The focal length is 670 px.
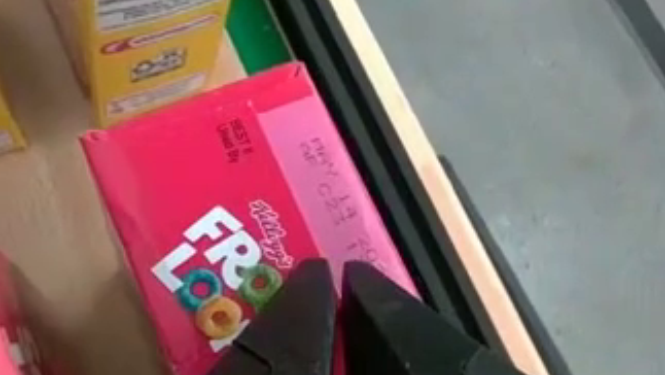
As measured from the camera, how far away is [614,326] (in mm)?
1227

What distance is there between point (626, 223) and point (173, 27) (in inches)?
49.98

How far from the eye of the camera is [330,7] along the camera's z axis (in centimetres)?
30.7

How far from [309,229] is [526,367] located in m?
0.191

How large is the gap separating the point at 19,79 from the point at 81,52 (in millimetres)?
52

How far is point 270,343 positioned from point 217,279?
0.110 ft

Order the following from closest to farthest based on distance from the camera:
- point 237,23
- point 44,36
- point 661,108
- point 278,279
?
point 278,279, point 44,36, point 237,23, point 661,108

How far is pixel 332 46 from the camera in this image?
29.8 centimetres

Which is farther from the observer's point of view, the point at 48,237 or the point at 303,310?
the point at 48,237

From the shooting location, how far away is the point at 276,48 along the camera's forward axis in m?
0.298

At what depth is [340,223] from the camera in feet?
0.376

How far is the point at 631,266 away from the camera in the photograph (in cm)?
127.5

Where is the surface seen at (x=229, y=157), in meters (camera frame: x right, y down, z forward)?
(-0.018, -0.005, 0.113)

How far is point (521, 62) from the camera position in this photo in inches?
53.61

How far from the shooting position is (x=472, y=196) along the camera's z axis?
4.071 ft

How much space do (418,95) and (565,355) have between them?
0.531m

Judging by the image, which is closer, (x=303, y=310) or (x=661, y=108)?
(x=303, y=310)

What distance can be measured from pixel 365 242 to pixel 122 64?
4.49 inches

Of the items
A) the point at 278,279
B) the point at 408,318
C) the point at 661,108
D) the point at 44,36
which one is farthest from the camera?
the point at 661,108

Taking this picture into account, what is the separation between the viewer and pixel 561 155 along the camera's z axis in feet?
4.318

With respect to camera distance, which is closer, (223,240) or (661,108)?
(223,240)

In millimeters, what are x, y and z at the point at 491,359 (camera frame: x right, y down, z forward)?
(17, 19, 73)

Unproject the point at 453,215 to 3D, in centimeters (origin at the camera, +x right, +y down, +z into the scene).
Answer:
(5.1, 1.2, 28.7)
